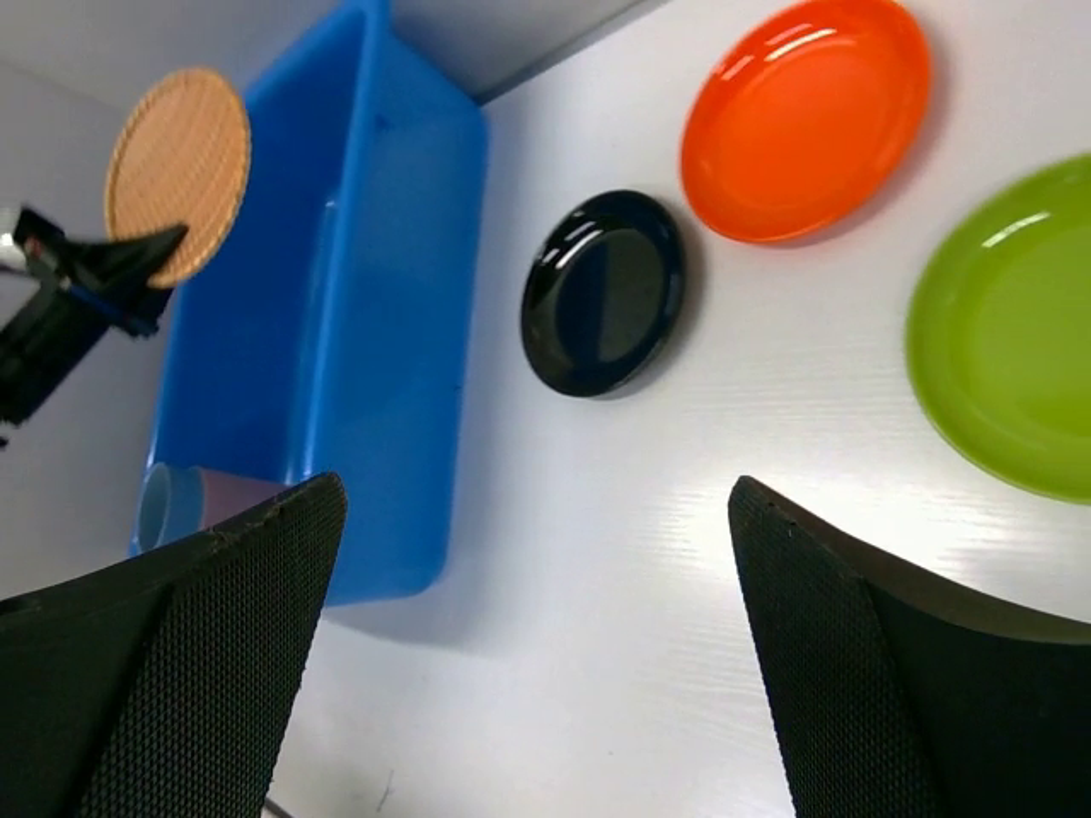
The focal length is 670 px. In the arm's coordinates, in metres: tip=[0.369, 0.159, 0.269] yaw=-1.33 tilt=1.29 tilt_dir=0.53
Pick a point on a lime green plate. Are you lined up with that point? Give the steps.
Lime green plate: at (998, 333)
Where the gripper would land if lowered vertically: (913, 554)
Gap right in the image ≈ 0.054 m
Gap up in the image ≈ 0.095 m
Image right, in the arm's axes = (cos(yaw), sin(yaw)) = (cos(-1.33), sin(-1.33)) = (0.238, -0.971)
Image up, in the arm's axes = (-sin(yaw), cos(yaw)) = (0.971, 0.238)
Move = gap right × image right + gap up × image up = 0.054 × (0.238, -0.971) + 0.095 × (0.971, 0.238) = (0.105, -0.030) m
Target = tip + move = (0.369, 0.159) + (0.105, -0.030) = (0.474, 0.129) m
Distance to move = √(0.105² + (-0.030)²) = 0.109 m
Lined up (within 0.02 m)? 0.109 ≥ 0.02, so no
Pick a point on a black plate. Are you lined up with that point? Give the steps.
Black plate: at (604, 290)
Where the gripper would land if lowered vertically: (913, 554)
Gap right in the image ≈ -0.174 m
Gap up in the image ≈ 0.192 m
Image right, in the arm's axes = (cos(yaw), sin(yaw)) = (cos(-1.33), sin(-1.33)) = (0.238, -0.971)
Image up, in the arm's axes = (-sin(yaw), cos(yaw)) = (0.971, 0.238)
Move = gap right × image right + gap up × image up = -0.174 × (0.238, -0.971) + 0.192 × (0.971, 0.238) = (0.145, 0.215) m
Target = tip + move = (0.369, 0.159) + (0.145, 0.215) = (0.514, 0.374) m
Distance to move = √(0.145² + 0.215²) = 0.259 m
Lined up (within 0.02 m)? 0.259 ≥ 0.02, so no
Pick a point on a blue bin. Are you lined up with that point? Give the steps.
Blue bin: at (365, 145)
Where the gripper would land if lowered vertically: (913, 554)
Gap right in the image ≈ -0.280 m
Gap up in the image ≈ 0.297 m
Image right, in the arm's axes = (cos(yaw), sin(yaw)) = (cos(-1.33), sin(-1.33)) = (0.238, -0.971)
Image up, in the arm's axes = (-sin(yaw), cos(yaw)) = (0.971, 0.238)
Move = gap right × image right + gap up × image up = -0.280 × (0.238, -0.971) + 0.297 × (0.971, 0.238) = (0.222, 0.343) m
Target = tip + move = (0.369, 0.159) + (0.222, 0.343) = (0.591, 0.502) m
Distance to move = √(0.222² + 0.343²) = 0.409 m
Lined up (within 0.02 m)? 0.409 ≥ 0.02, so no
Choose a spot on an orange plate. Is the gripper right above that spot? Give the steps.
Orange plate: at (805, 118)
Where the gripper would land if lowered vertically: (913, 554)
Gap right in the image ≈ -0.017 m
Gap up in the image ≈ 0.252 m
Image right, in the arm's axes = (cos(yaw), sin(yaw)) = (cos(-1.33), sin(-1.33)) = (0.238, -0.971)
Image up, in the arm's axes = (-sin(yaw), cos(yaw)) = (0.971, 0.238)
Move = gap right × image right + gap up × image up = -0.017 × (0.238, -0.971) + 0.252 × (0.971, 0.238) = (0.241, 0.076) m
Target = tip + move = (0.369, 0.159) + (0.241, 0.076) = (0.610, 0.235) m
Distance to move = √(0.241² + 0.076²) = 0.253 m
Lined up (within 0.02 m)? 0.253 ≥ 0.02, so no
